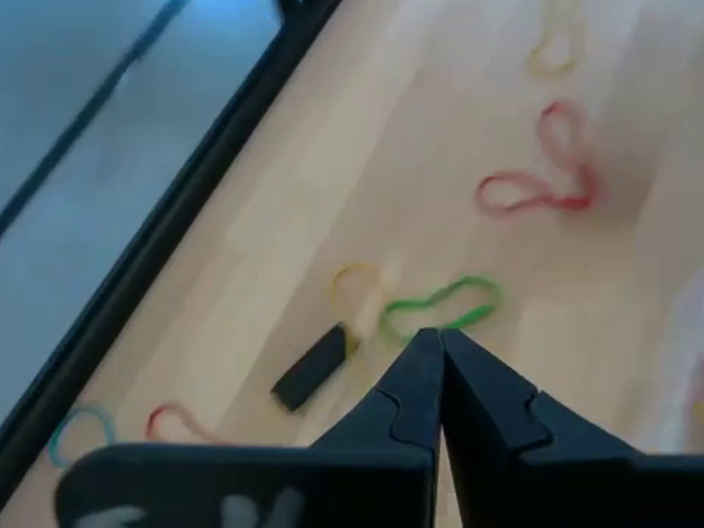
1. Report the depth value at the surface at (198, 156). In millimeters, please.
366 millimeters.
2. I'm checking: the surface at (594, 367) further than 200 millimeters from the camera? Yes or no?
Yes.
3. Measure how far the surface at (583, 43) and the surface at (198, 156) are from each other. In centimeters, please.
31.1 centimeters.
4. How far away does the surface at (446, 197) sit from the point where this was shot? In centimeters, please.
32.9 centimeters.
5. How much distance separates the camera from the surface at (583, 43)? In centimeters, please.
36.2 centimeters.
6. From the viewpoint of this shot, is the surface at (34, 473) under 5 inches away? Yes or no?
No.
